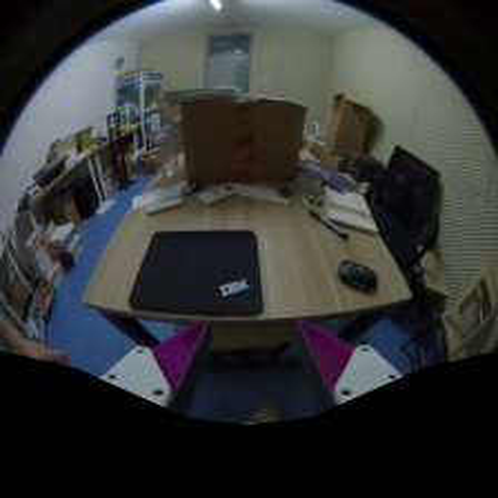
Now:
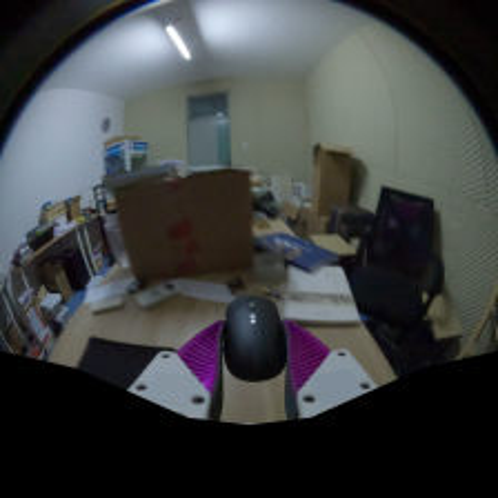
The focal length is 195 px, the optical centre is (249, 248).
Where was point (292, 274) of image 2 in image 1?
[327, 191]
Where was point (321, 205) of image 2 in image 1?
[336, 146]
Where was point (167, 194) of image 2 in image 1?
[237, 112]
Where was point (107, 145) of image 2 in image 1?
[120, 79]
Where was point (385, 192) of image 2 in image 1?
[398, 151]
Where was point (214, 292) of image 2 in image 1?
[268, 195]
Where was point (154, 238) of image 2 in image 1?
[217, 147]
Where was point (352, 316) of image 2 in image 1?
[372, 227]
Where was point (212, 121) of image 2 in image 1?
[232, 56]
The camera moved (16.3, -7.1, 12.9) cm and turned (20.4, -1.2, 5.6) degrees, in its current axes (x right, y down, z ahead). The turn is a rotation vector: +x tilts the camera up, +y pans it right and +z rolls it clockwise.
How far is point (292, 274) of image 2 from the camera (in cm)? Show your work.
Match in image 1: (327, 191)
Lens distortion: too large to triangulate
Depth ≈ 54.5 cm
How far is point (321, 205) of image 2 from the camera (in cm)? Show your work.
Match in image 1: (336, 146)
Lens distortion: too large to triangulate
Depth ≈ 201.5 cm
